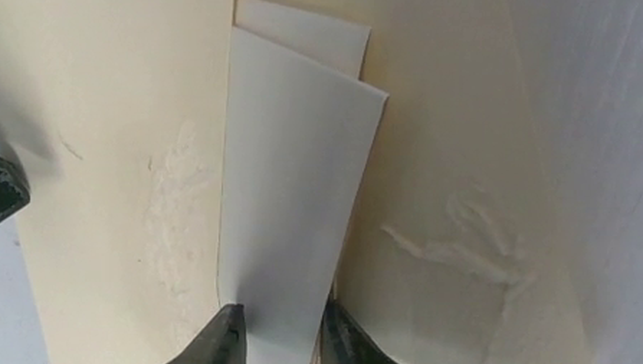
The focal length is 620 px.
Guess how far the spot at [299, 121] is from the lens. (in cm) 12.8
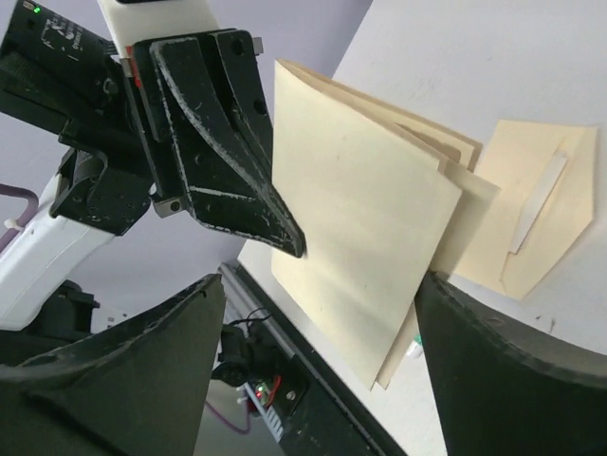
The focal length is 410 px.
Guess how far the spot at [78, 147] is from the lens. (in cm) 29.5
